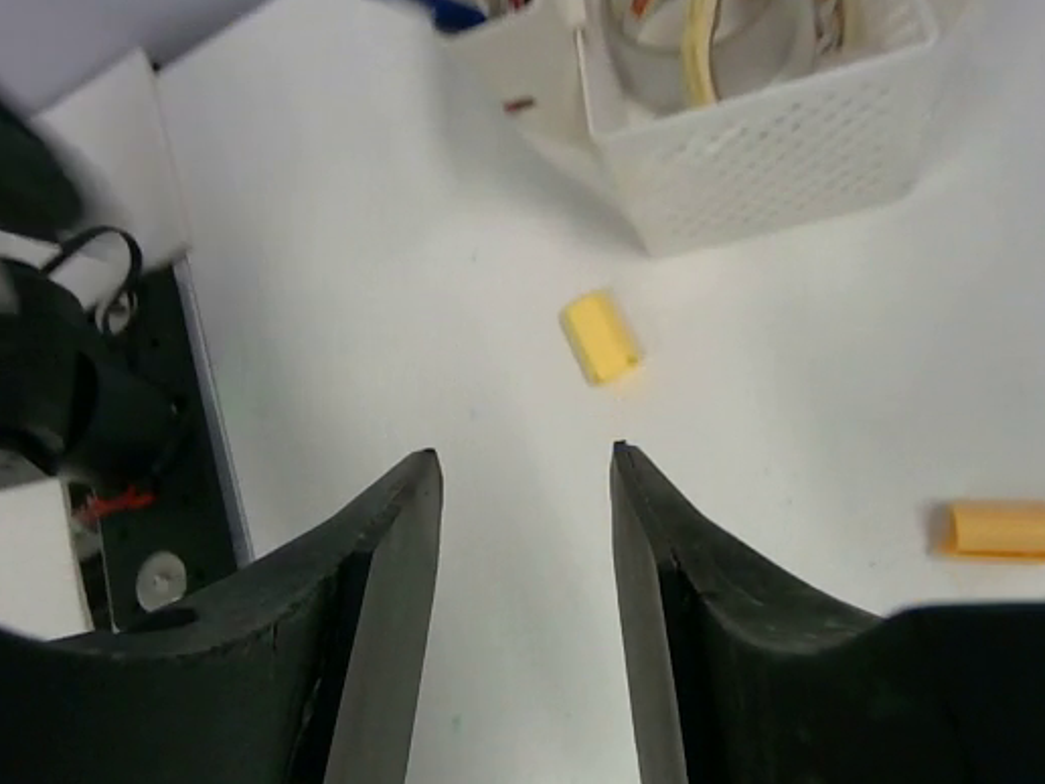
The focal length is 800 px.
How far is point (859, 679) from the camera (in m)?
0.037
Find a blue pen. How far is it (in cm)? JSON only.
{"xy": [452, 15], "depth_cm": 29.4}
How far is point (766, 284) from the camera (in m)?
0.356
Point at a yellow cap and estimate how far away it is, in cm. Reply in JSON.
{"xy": [1031, 531], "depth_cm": 27.4}
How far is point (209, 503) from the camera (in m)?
0.405
